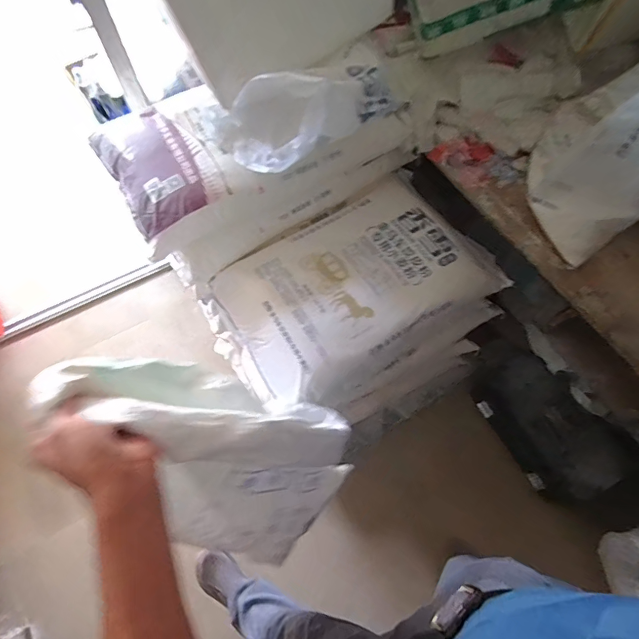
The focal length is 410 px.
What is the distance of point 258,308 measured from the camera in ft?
3.418

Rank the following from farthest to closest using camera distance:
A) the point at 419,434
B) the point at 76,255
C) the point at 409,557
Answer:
the point at 76,255 > the point at 419,434 > the point at 409,557

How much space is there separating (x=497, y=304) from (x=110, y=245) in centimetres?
160.1

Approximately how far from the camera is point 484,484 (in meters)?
1.492

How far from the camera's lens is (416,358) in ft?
4.350

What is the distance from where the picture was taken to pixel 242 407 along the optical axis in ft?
1.909

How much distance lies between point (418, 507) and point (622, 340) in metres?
0.892

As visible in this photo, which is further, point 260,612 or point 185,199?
point 260,612

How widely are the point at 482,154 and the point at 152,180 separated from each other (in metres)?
0.897

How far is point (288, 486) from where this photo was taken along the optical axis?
613mm

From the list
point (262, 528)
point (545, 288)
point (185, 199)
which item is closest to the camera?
point (262, 528)

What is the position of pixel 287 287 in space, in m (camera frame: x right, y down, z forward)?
(-0.082, -0.081, 1.038)

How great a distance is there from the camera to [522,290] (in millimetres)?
1274

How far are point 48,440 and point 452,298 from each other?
98.1 cm

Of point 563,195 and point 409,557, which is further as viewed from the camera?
point 409,557

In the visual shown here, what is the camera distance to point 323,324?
99.4cm

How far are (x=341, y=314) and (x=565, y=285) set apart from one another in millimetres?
583

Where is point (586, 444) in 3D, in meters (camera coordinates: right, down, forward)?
(0.860, 0.402, 1.306)

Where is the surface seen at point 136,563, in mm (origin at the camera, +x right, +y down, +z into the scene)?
(-151, 202, 335)

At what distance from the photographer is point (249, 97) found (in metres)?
0.827

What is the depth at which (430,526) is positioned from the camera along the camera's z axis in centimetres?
144.2

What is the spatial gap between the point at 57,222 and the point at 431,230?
172.1cm
